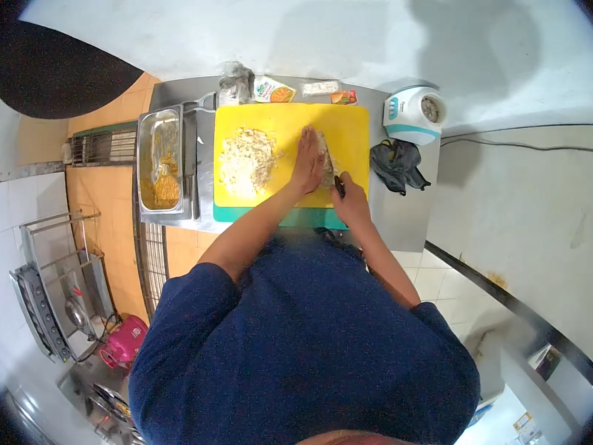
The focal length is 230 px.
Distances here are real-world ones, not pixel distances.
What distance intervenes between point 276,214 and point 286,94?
370 millimetres

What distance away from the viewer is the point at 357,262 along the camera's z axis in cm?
44.0

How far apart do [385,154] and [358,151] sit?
84 mm

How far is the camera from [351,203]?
525 millimetres

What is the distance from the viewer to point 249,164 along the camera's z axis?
23.23 inches

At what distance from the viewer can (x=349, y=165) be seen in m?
0.582

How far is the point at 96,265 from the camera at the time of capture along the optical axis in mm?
1467

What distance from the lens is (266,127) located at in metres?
0.590

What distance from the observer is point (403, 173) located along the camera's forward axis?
0.597 metres

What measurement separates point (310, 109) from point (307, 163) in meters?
0.170

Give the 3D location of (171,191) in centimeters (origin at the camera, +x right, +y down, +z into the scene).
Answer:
(-39.6, -9.7, 64.1)

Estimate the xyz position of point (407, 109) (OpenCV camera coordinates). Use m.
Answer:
(0.282, -0.288, 0.480)

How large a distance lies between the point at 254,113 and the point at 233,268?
43.9cm

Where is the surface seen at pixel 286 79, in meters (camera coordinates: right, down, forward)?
(-0.032, -0.420, 0.575)

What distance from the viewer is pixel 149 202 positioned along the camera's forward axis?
0.626m

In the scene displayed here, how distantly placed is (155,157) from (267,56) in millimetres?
475

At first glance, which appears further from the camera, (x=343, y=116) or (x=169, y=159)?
(x=169, y=159)

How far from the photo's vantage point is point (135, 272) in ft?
5.215

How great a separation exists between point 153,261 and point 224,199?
139.3 centimetres
